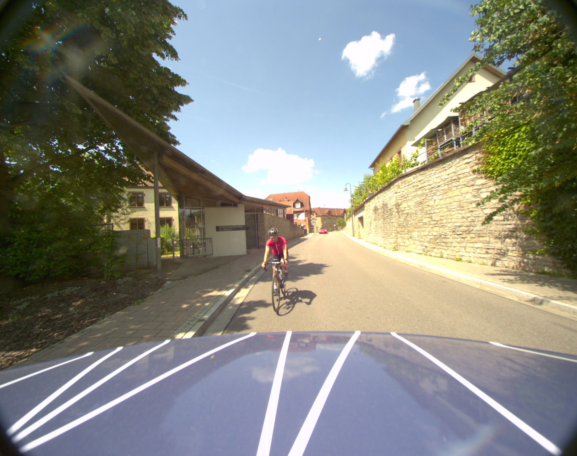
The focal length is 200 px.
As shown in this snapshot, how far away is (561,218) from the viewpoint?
14.8ft

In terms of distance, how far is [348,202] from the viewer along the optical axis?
26.6 metres

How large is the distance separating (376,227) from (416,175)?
19.7 feet

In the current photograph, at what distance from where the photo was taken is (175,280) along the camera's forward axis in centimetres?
659

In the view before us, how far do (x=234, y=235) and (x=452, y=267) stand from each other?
10.6 metres

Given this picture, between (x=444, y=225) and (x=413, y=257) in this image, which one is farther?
(x=413, y=257)

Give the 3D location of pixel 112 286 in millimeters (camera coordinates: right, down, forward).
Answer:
(-5186, 1626, 5924)

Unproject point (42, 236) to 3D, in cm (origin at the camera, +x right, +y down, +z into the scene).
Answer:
(-730, 18, 598)

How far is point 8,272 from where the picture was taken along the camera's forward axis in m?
5.37

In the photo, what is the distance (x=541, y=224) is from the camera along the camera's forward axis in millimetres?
5092

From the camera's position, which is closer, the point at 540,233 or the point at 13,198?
the point at 540,233

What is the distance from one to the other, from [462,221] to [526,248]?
2012 mm

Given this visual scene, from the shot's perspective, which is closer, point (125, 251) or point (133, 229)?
point (125, 251)

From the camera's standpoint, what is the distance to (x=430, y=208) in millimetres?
8723

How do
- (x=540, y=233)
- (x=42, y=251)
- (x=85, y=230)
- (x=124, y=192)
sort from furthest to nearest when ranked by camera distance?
(x=124, y=192)
(x=85, y=230)
(x=42, y=251)
(x=540, y=233)

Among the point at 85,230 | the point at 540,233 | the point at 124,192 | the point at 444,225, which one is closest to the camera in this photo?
the point at 540,233

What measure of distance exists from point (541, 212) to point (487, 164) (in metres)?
2.07

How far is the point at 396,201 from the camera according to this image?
35.9 ft

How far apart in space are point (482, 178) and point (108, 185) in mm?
14198

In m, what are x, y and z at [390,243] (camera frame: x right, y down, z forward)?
(5.80, 0.74, 11.71)

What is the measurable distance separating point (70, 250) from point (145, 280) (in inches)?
80.3

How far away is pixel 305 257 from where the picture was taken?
11627mm

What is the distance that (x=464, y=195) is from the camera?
7196 mm
